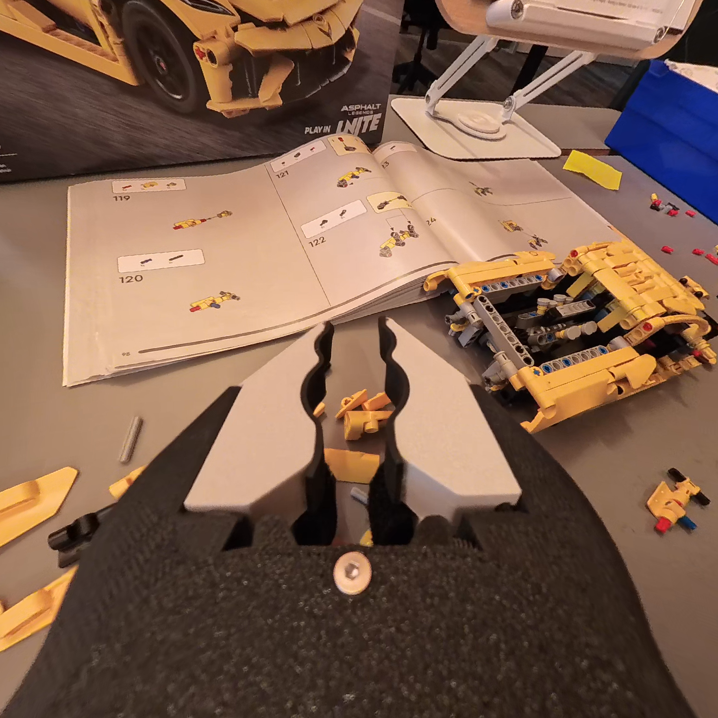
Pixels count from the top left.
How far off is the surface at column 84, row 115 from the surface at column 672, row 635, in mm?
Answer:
Somewhere around 488 millimeters.
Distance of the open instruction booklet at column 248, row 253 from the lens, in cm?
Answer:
Estimated at 24.5 centimeters.
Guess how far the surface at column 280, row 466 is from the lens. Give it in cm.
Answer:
Approximately 7.1 centimeters.
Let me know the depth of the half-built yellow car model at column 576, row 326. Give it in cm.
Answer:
Maybe 20.8 centimeters.
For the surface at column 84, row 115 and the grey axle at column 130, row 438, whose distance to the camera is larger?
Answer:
Looks like the surface at column 84, row 115.
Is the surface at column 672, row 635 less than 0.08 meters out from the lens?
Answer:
No
